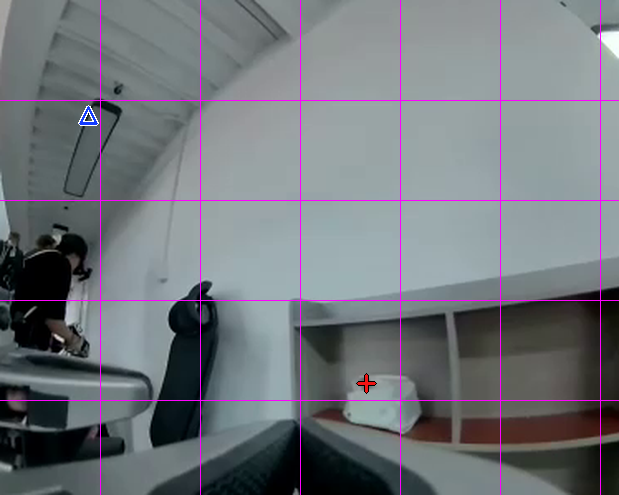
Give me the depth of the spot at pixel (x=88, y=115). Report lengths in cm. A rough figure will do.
116 centimeters.
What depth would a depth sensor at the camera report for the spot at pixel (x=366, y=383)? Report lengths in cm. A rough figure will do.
47 centimeters.
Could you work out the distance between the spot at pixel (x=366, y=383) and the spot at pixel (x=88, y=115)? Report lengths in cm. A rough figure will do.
195 centimeters.
